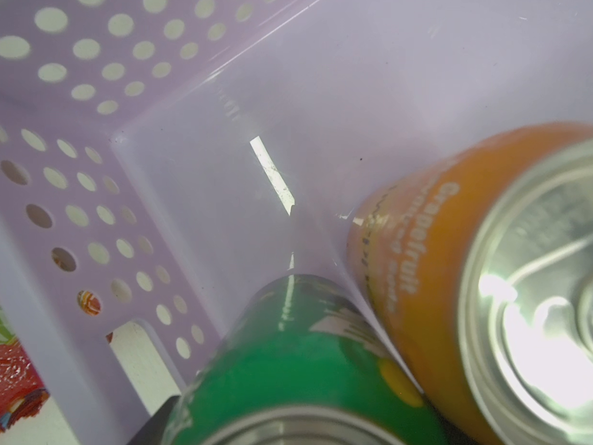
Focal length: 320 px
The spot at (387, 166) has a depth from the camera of 0.169 meters.
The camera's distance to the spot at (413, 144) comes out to 0.169 meters.
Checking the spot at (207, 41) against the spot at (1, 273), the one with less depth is the spot at (1, 273).
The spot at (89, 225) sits 0.118 meters from the camera.
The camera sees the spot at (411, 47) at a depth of 0.168 meters.
